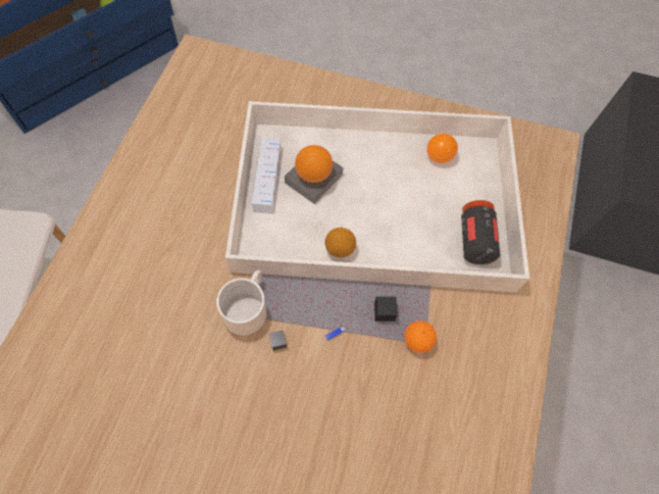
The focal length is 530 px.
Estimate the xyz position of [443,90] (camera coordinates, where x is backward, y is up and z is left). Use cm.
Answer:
(-252.3, 73.1, -53.2)

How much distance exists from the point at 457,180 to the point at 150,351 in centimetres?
77.0

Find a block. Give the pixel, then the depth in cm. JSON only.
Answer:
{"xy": [385, 309], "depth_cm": 105.8}

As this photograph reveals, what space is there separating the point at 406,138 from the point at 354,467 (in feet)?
2.447

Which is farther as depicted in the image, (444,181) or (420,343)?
(444,181)

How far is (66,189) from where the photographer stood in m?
2.200

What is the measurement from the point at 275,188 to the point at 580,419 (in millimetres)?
1421

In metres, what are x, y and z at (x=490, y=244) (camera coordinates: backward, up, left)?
(-1.095, 0.005, -0.325)

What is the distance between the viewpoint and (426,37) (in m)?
2.666

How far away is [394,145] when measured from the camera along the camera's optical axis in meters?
1.279

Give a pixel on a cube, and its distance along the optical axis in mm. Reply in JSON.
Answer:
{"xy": [278, 340], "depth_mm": 1033}

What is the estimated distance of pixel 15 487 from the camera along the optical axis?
0.921 meters

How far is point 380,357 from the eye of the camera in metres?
1.059

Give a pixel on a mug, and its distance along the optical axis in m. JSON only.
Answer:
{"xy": [242, 305], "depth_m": 1.084}

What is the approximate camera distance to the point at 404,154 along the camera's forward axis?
1270 mm

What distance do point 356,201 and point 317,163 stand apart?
14.3 cm

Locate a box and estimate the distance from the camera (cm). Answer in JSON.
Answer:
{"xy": [267, 175], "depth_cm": 118.1}

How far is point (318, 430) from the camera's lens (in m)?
0.993

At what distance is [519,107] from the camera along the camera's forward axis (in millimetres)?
2498

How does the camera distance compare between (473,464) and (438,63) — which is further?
(438,63)

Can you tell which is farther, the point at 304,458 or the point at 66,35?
the point at 66,35
